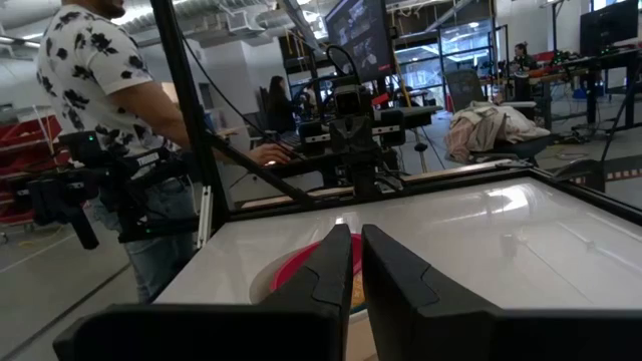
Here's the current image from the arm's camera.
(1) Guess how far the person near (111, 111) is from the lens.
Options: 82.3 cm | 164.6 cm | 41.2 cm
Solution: 82.3 cm
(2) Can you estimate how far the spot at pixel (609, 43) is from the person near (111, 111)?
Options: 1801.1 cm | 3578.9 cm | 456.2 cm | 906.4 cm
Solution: 456.2 cm
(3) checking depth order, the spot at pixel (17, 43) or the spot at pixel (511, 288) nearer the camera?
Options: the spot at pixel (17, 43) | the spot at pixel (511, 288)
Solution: the spot at pixel (511, 288)
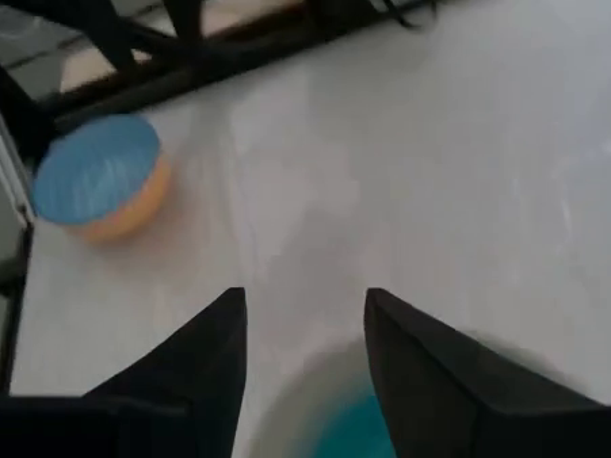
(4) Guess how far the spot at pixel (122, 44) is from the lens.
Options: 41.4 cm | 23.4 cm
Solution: 41.4 cm
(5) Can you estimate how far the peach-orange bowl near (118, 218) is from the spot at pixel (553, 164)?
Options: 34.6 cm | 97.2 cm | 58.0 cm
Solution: 34.6 cm
